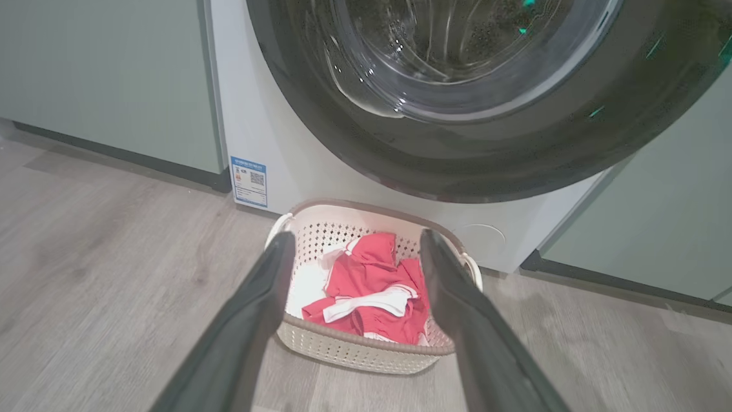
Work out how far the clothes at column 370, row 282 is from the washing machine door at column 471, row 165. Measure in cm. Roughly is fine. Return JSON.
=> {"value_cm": 26}
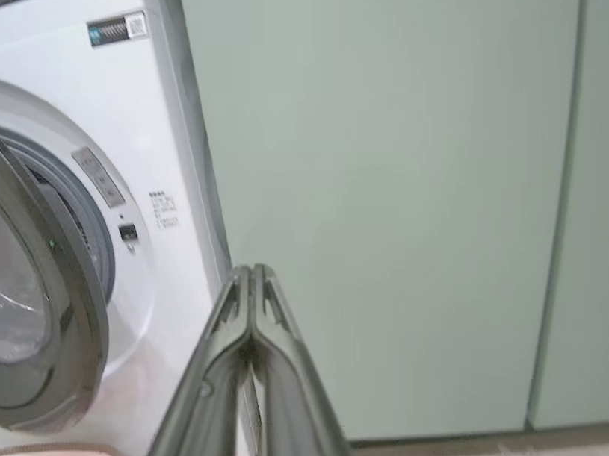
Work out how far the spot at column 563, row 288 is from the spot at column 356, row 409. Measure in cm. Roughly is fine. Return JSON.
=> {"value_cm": 35}
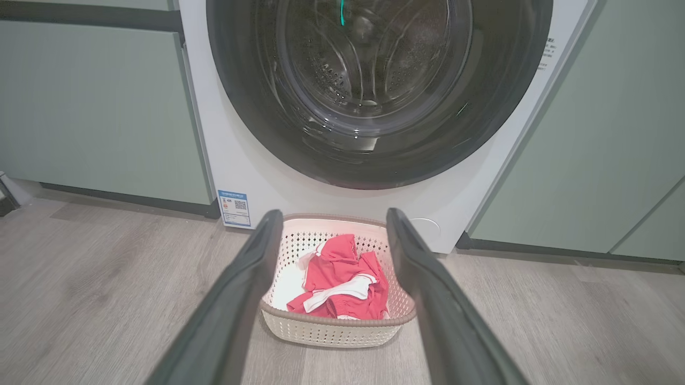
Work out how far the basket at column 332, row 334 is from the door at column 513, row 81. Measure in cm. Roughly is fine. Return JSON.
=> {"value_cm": 52}
